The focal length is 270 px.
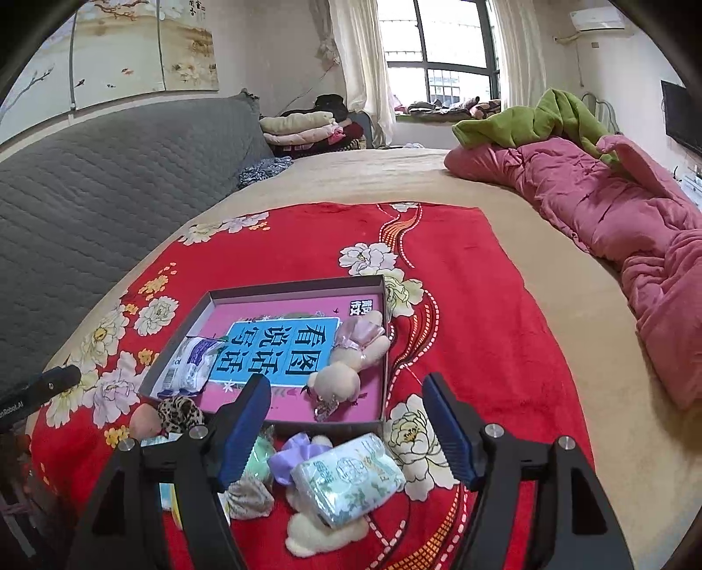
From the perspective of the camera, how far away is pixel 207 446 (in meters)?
0.07

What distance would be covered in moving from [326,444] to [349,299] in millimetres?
224

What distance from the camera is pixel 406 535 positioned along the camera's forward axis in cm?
15.0

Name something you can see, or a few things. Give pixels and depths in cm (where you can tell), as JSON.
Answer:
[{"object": "purple scrunchie", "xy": [294, 452], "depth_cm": 19.0}, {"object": "cream plush", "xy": [316, 531], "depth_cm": 14.4}, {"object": "green blanket", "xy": [549, 119]}, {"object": "printed tissue pack", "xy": [351, 478], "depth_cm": 16.3}, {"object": "crumpled pink quilt", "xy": [614, 228]}]

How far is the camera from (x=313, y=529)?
5.71 inches

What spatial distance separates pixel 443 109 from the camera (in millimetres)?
2094

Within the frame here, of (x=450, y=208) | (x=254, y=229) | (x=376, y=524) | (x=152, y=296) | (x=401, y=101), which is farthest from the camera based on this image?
(x=401, y=101)

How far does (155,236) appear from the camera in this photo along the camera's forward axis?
737 mm

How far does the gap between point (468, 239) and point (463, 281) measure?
14.0cm

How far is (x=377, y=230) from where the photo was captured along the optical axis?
0.54 metres

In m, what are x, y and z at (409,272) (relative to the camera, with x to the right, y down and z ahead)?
(0.096, -0.054, 0.414)

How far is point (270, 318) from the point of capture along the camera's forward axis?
383mm

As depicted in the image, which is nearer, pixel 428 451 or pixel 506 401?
pixel 428 451

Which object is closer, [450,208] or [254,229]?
[450,208]

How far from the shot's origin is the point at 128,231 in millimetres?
621

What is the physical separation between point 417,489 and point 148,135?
122.8cm

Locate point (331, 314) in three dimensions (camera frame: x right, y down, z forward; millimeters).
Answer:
(-23, 11, 371)

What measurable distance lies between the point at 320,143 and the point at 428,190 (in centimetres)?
122.5
